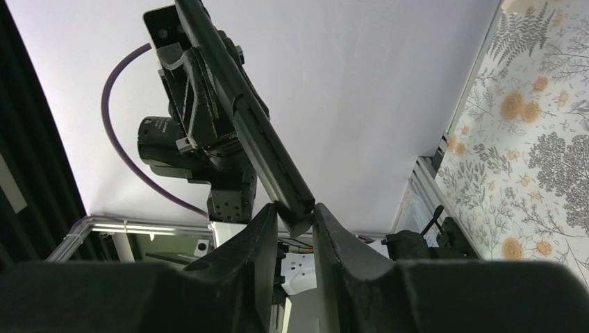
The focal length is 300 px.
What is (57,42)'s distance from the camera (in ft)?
2.041

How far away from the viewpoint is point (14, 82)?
5.964 feet

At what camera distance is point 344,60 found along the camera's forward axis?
25.16 inches

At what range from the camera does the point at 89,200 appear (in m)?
0.865

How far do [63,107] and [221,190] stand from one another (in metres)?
0.612

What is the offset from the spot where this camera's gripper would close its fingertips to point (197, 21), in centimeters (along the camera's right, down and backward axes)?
(-5.5, -10.2, -1.9)

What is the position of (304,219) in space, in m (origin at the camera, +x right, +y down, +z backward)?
(0.003, 0.022, -0.132)

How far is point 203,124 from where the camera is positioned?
0.709ft

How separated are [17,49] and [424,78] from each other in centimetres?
236.9

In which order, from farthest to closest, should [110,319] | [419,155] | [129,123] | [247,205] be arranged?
1. [419,155]
2. [129,123]
3. [247,205]
4. [110,319]

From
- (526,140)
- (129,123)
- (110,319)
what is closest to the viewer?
(110,319)

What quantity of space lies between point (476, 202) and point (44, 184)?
260.3 centimetres

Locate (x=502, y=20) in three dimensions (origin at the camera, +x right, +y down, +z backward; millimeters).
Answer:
(341, -248, -493)

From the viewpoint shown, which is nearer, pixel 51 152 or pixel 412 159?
pixel 412 159

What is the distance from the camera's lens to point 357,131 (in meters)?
0.736

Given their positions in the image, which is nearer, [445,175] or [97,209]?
[445,175]

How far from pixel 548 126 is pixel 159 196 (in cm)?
86.8

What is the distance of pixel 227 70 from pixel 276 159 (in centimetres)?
5.6

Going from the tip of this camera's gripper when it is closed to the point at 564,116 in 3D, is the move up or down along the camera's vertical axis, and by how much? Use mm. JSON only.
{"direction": "up", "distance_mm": 85}

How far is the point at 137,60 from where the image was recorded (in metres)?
0.637

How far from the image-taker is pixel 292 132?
2.418ft

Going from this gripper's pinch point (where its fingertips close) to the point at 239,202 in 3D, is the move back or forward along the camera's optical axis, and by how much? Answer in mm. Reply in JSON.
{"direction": "forward", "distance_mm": 212}

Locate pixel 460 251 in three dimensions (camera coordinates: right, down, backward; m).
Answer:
(0.294, 0.147, -0.538)

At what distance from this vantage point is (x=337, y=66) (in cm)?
64.7

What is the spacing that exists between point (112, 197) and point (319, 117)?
632mm

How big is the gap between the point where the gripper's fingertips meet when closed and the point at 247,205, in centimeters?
23.1

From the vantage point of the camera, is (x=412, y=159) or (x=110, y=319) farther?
(x=412, y=159)
